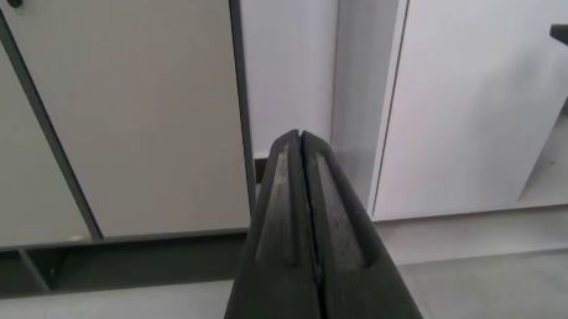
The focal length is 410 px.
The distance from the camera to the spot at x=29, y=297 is 28.8 inches.
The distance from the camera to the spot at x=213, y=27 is 18.0 inches.
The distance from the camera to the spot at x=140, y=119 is 20.5 inches.
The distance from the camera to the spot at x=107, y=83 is 19.1 inches.
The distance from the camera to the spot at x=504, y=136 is 23.8 inches.
